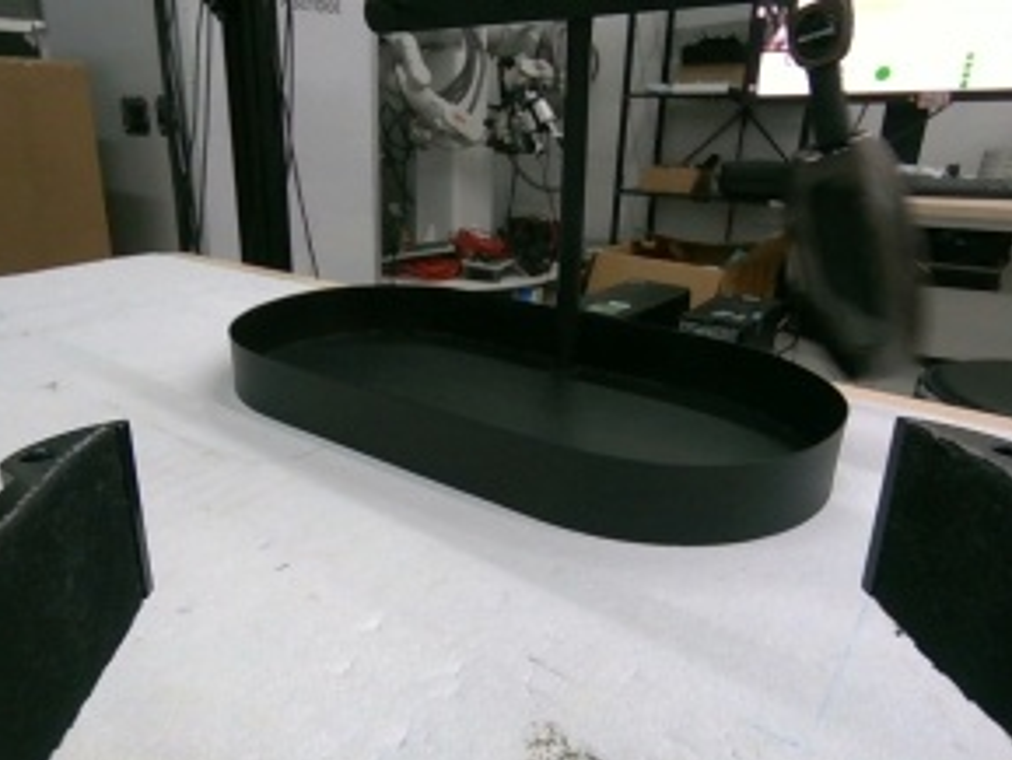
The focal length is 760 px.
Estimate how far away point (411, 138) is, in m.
3.23
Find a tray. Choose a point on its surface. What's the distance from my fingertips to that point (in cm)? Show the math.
Where the fingertips would meet: pixel (483, 463), depth ≈ 11.2 cm
Tray: pixel (523, 464), depth ≈ 26.3 cm
Ahead = object depth - fingertip depth = 26.3 - 11.2 = 15.1 cm
Right of the fingertips ≈ 2.6 cm
Down from the fingertips ≈ 0.9 cm
Straight-line distance = √(ahead² + right² + down²) = √(15.1² + 2.6² + 0.9²) = 15.3 cm
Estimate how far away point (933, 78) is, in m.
1.38
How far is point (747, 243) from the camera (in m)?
2.84
